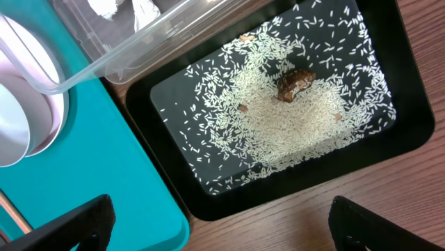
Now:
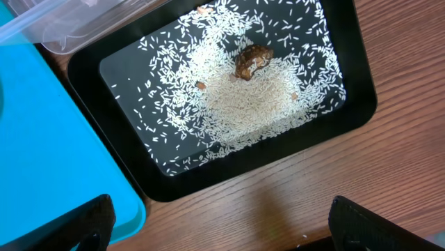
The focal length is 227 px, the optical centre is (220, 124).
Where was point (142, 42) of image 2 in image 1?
[189, 70]
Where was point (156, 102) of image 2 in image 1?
[200, 125]
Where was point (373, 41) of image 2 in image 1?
[425, 58]
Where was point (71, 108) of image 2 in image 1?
[125, 130]
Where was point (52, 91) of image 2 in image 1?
[110, 116]
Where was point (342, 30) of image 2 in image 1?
[389, 48]
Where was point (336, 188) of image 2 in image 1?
[388, 213]
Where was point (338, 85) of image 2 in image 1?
[387, 104]
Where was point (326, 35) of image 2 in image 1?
[371, 55]
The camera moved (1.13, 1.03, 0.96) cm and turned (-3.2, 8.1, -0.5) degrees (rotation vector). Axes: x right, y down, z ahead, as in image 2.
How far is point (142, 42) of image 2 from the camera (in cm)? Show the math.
Match in image 1: (189, 70)
Lens distortion: small
Corrected for the turn = (189, 70) rotated by (3.2, -8.1, 0.5) degrees = (155, 54)
Shift in x = 155 - 142 = 13 px
Pixels from centre = 155 - 220 = -65 px
Depth = (focal length * move right - pixels from centre * move ahead) / shift = (227 * 1.13 - (-65) * 0.96) / 13 = (256.51 - (-62.4)) / 13 = 318.91 / 13 = 24.5 cm
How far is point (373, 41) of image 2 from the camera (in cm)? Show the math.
Match in image 1: (425, 58)
Lens distortion: small
Corrected for the turn = (425, 58) rotated by (3.2, -8.1, 0.5) degrees = (376, 53)
Shift in y = 53 - 41 = 12 px
Pixels from centre = 53 - 124 = -71 px
Depth = (focal length * move down - pixels from centre * move ahead) / shift = (227 * 1.03 - (-71) * 0.96) / 12 = (233.81 - (-68.16)) / 12 = 301.97 / 12 = 25.2 cm
